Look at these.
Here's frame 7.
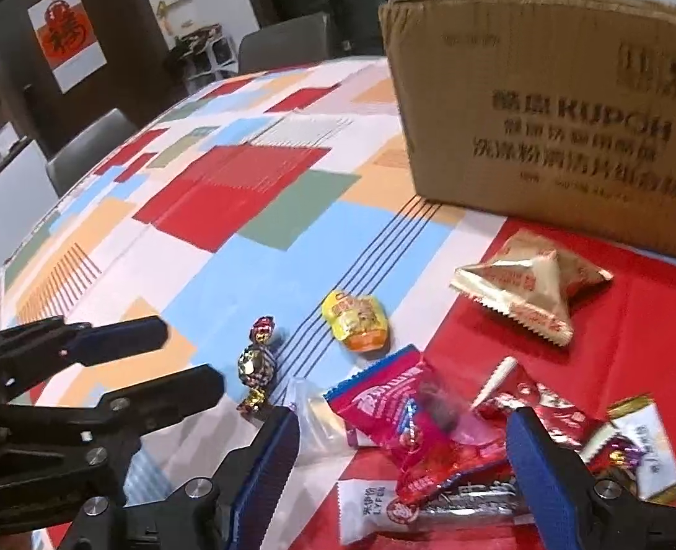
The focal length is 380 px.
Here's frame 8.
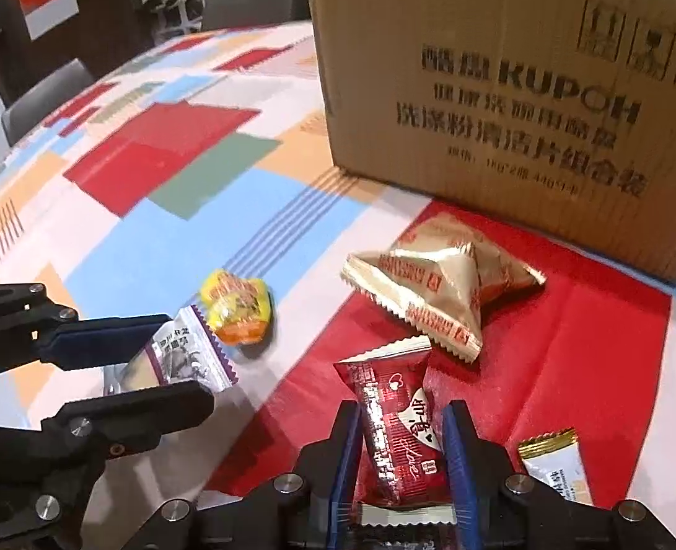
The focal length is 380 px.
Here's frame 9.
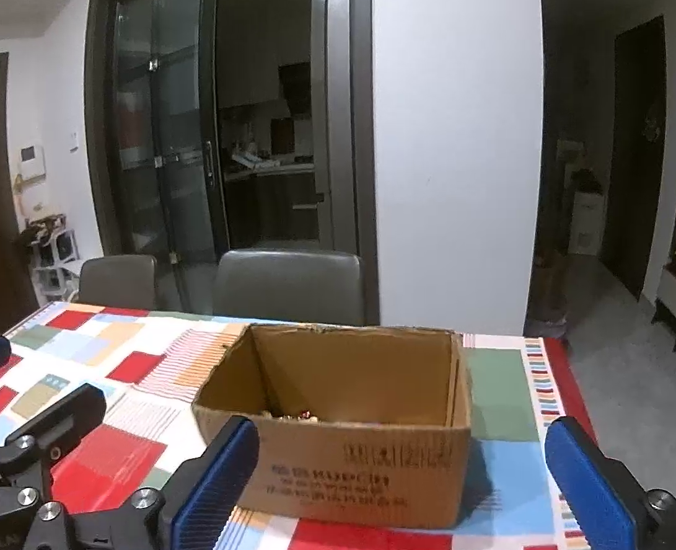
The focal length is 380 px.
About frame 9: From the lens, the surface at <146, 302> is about 908 mm away.
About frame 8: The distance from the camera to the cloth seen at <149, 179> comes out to 316 mm.
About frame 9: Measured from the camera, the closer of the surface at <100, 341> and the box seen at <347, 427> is the box seen at <347, 427>.
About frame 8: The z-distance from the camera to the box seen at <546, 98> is 138 mm.
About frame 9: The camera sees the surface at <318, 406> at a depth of 447 mm.
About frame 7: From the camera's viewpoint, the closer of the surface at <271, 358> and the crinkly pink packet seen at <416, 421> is the crinkly pink packet seen at <416, 421>.
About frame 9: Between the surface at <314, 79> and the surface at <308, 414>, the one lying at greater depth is the surface at <314, 79>.
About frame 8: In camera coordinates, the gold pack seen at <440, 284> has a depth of 146 mm.
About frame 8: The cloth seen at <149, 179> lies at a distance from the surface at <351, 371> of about 290 mm.
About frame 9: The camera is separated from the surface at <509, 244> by 1303 mm.
